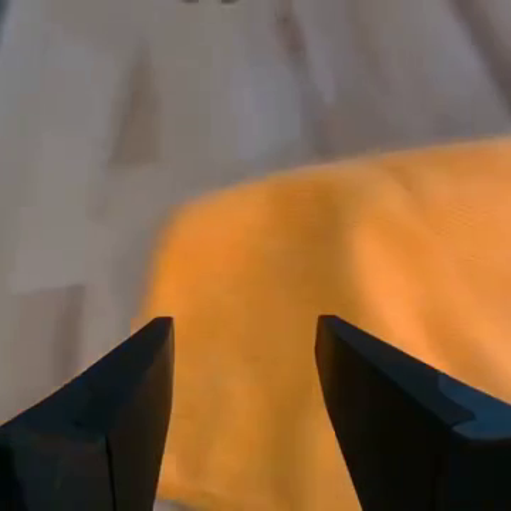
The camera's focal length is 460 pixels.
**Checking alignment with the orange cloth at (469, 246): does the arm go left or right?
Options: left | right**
right

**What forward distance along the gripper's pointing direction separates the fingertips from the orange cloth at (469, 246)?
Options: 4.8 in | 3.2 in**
3.2 in

